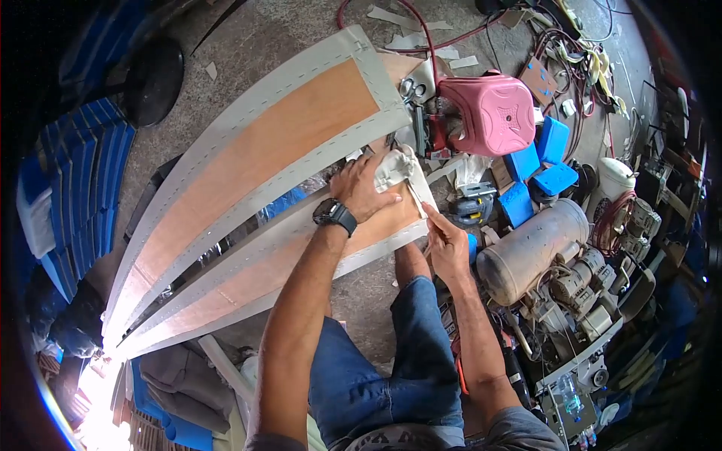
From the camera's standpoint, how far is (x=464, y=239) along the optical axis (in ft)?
1.21

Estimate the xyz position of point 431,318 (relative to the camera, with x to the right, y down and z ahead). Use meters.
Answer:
(0.150, 0.192, 0.515)

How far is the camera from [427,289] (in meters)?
0.57

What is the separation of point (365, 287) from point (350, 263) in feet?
2.31

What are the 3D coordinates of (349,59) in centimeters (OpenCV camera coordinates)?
(-2.9, -26.7, 26.9)

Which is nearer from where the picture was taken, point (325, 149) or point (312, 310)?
point (312, 310)

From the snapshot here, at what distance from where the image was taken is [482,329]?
1.144 ft

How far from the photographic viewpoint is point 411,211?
1.525 feet

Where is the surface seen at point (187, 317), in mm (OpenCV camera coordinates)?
(-632, 278, 588)

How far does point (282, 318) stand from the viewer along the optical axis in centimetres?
27.5

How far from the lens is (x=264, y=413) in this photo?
18.0 cm

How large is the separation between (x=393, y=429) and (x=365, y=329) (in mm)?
1165

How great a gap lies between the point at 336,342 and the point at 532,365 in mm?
2288

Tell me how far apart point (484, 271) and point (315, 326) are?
31.54 inches

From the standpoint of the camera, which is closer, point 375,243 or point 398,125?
point 398,125

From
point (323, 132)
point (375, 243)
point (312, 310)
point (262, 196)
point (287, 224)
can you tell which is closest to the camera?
point (312, 310)

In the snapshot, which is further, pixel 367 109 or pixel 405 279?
pixel 405 279

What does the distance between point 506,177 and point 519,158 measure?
0.12 metres

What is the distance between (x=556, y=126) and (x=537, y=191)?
34.0 centimetres

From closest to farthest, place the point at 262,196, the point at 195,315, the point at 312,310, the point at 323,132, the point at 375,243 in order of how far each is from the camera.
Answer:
1. the point at 312,310
2. the point at 323,132
3. the point at 262,196
4. the point at 375,243
5. the point at 195,315

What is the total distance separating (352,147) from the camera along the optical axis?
36.1cm

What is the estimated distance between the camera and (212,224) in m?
0.40

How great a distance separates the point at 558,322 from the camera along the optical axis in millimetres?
802
